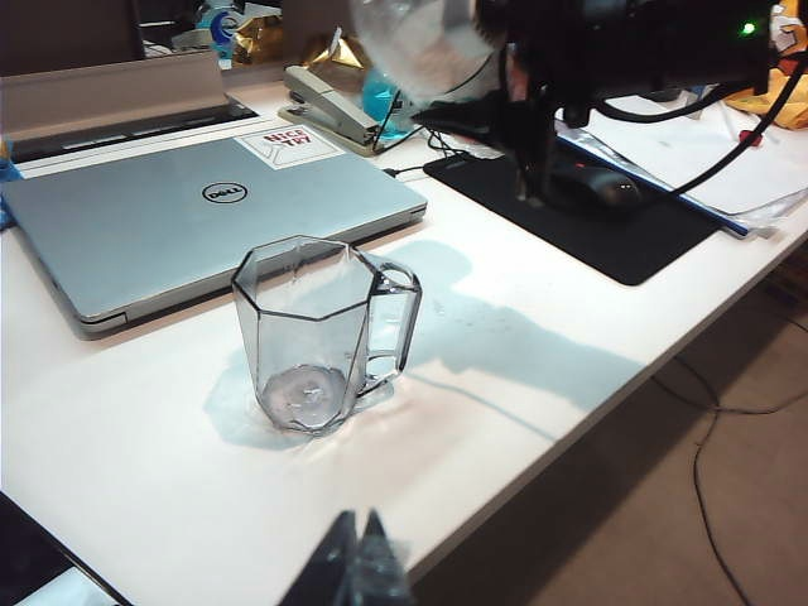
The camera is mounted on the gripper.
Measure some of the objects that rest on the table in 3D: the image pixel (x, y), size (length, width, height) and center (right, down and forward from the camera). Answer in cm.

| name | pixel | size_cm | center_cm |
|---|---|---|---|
| clear glass mug | [325, 323] | [9.4, 7.5, 10.2] | [-5.3, 2.2, 35.4] |

